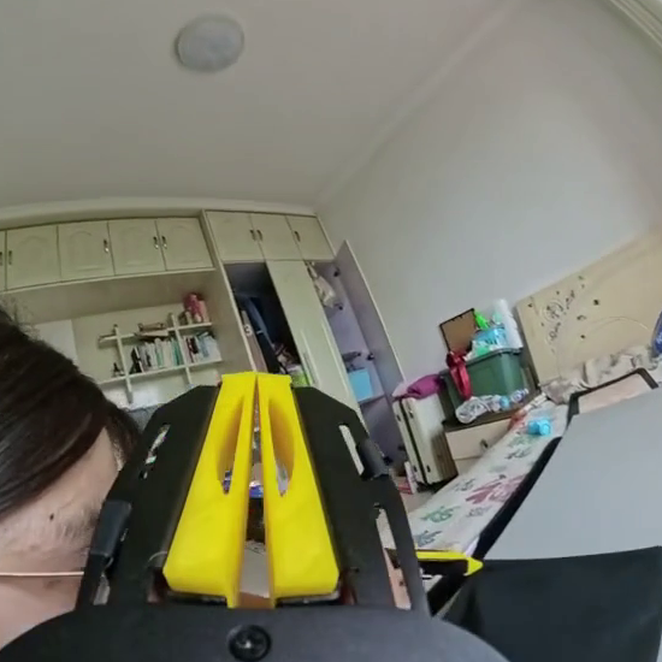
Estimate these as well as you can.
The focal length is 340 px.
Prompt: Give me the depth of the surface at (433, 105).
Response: Roughly 230.6 cm

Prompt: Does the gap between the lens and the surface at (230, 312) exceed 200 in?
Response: No

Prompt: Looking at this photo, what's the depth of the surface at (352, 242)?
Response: Roughly 309.5 cm

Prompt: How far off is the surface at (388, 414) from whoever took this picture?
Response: Roughly 292.7 cm

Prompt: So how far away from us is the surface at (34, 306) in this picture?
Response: Roughly 182.9 cm

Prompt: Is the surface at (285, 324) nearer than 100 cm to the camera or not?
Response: No

